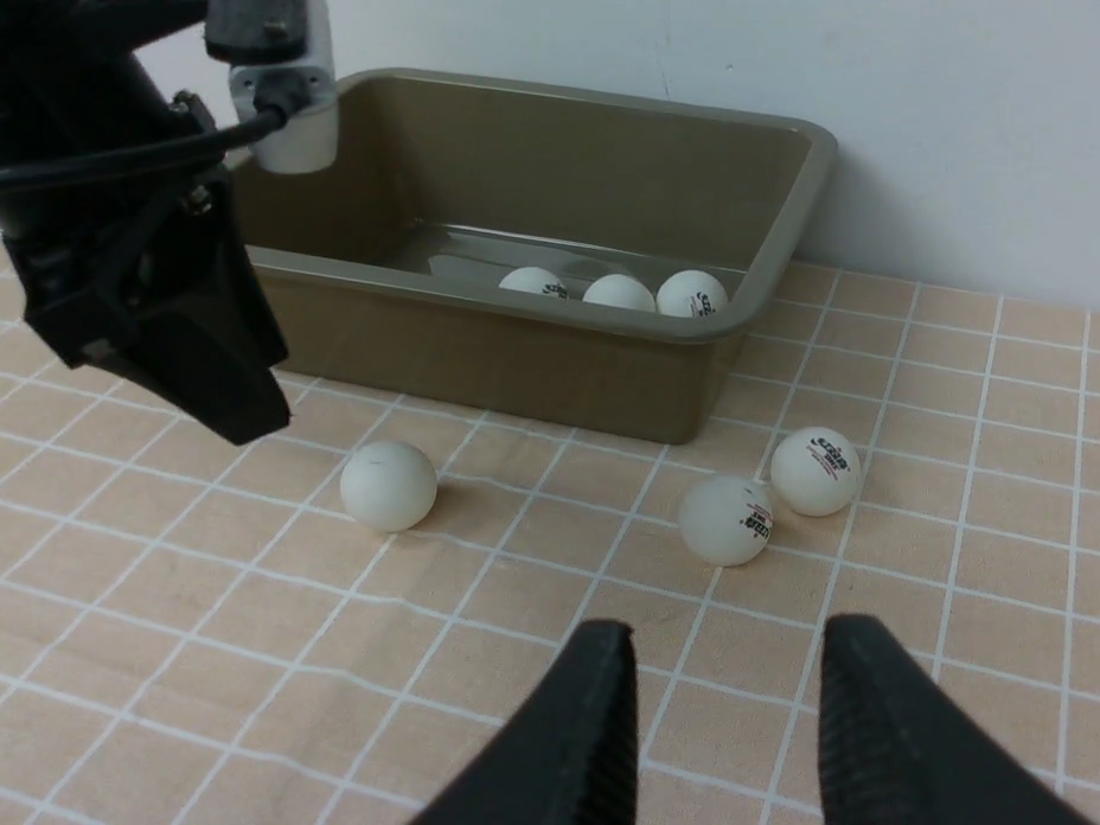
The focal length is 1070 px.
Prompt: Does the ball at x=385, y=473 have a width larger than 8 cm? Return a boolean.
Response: False

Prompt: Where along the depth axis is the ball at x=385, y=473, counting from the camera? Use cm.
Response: 46.3 cm.

